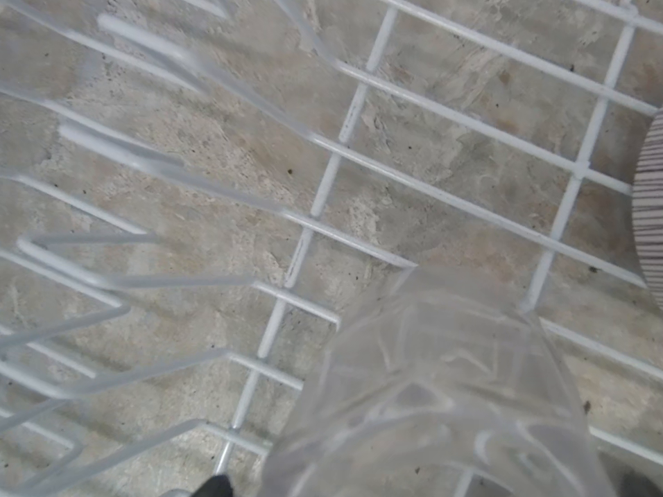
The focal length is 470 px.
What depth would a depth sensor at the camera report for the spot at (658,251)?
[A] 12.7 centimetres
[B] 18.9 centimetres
A
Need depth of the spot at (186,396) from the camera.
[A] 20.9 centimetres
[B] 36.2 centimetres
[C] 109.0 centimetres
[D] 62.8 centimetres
A
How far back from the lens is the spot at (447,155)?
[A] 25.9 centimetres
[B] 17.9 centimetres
B
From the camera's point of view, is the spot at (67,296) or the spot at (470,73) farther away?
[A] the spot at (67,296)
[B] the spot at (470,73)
A
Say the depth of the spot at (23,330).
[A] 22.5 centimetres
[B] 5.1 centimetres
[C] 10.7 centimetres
A
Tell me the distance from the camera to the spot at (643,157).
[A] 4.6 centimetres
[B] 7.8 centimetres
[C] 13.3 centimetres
C
